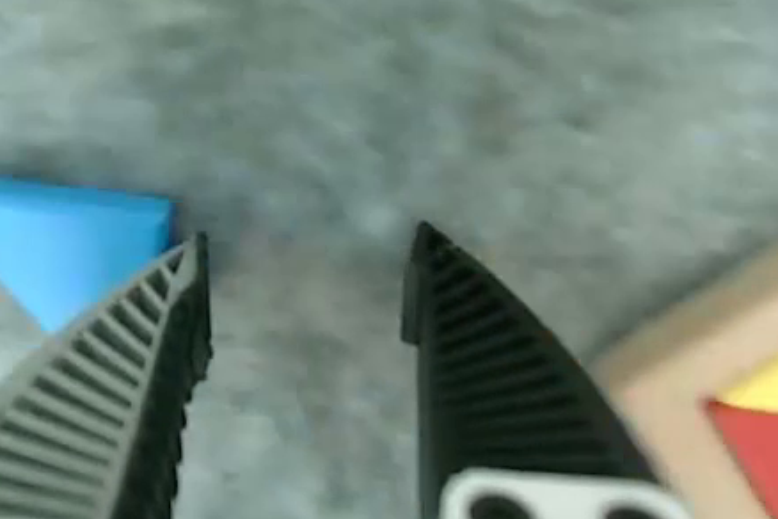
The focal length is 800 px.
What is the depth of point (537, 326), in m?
0.101
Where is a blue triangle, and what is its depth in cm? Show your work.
Location: (50, 233)
Edge pixels: (36, 320), (52, 183)
Span in the image = sqrt((52 - 36)^2 + (320 - 183)^2) = 138 px
Real span ≈ 2.1 cm
Distance = focal length * real span / span in the image = 800 * 2.1 / 138 = 12.2 cm
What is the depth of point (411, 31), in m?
0.113
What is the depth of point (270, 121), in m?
0.117
